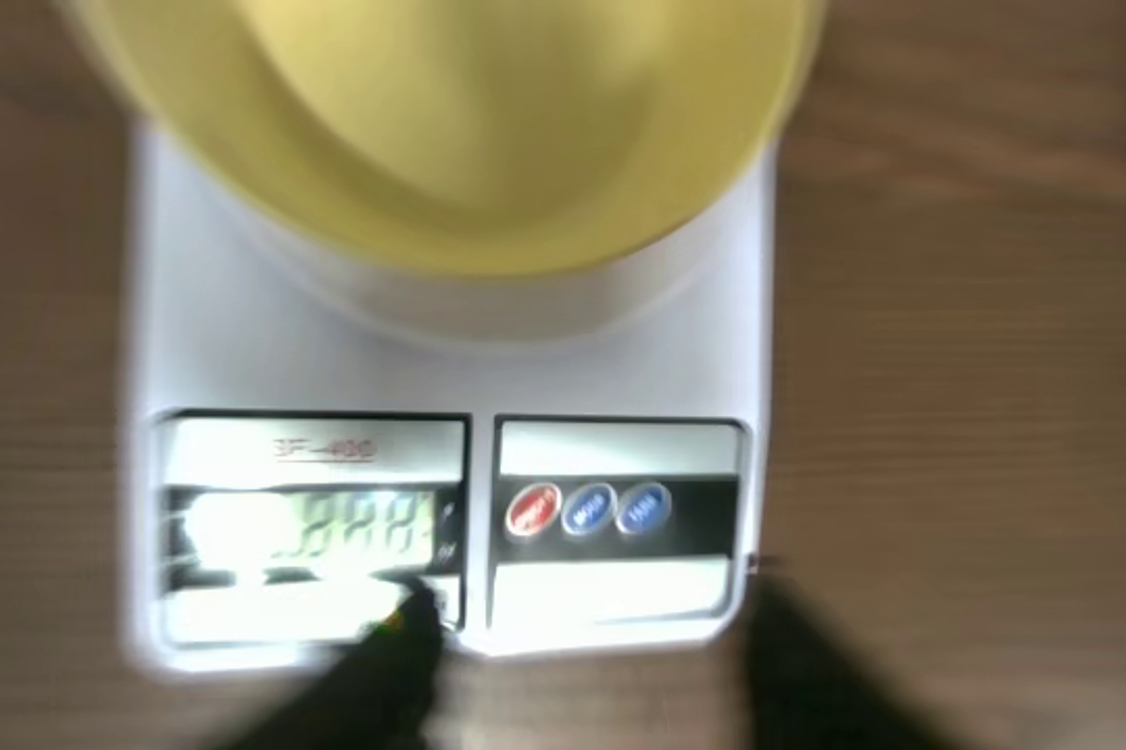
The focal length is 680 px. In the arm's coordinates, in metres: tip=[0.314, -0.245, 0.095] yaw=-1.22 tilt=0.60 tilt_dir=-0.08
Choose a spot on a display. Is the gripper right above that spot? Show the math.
Display: pixel (336, 532)
Going straight down, the gripper lands at: (509, 532)
Gap right in the image ≈ -0.041 m
Gap up in the image ≈ 0.001 m
Image right, in the arm's axes = (cos(yaw), sin(yaw)) = (cos(-1.22), sin(-1.22)) = (0.344, -0.939)
Image up, in the arm's axes = (-sin(yaw), cos(yaw)) = (0.939, 0.344)
Move = gap right · image right + gap up · image up = -0.041 · (0.344, -0.939) + 0.001 · (0.939, 0.344) = (-0.013, 0.039) m
Goal = tip + move = (0.314, -0.245) + (-0.013, 0.039) = (0.301, -0.206) m
Length of the move = √((-0.013)² + 0.039²) = 0.041 m
Lined up (within 0.02 m)? 0.041 ≥ 0.02, so no
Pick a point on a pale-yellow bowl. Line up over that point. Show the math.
Pale-yellow bowl: pixel (476, 136)
Going straight down, the gripper lands at: (509, 532)
Gap right in the image ≈ -0.013 m
Gap up in the image ≈ 0.089 m
Image right, in the arm's axes = (cos(yaw), sin(yaw)) = (cos(-1.22), sin(-1.22)) = (0.344, -0.939)
Image up, in the arm's axes = (-sin(yaw), cos(yaw)) = (0.939, 0.344)
Move = gap right · image right + gap up · image up = -0.013 · (0.344, -0.939) + 0.089 · (0.939, 0.344) = (0.079, 0.043) m
Goal = tip + move = (0.314, -0.245) + (0.079, 0.043) = (0.393, -0.202) m
Length of the move = √(0.079² + 0.043²) = 0.090 m
Lined up before moving (within 0.02 m)? 0.090 ≥ 0.02, so no
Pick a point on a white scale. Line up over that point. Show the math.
White scale: pixel (503, 446)
Going straight down, the gripper lands at: (509, 532)
Gap right in the image ≈ -0.003 m
Gap up in the image ≈ 0.021 m
Image right, in the arm's axes = (cos(yaw), sin(yaw)) = (cos(-1.22), sin(-1.22)) = (0.344, -0.939)
Image up, in the arm's axes = (-sin(yaw), cos(yaw)) = (0.939, 0.344)
Move = gap right · image right + gap up · image up = -0.003 · (0.344, -0.939) + 0.021 · (0.939, 0.344) = (0.019, 0.010) m
Goal = tip + move = (0.314, -0.245) + (0.019, 0.010) = (0.333, -0.235) m
Length of the move = √(0.019² + 0.010²) = 0.021 m
Lined up before moving (within 0.02 m)? 0.021 ≥ 0.02, so no
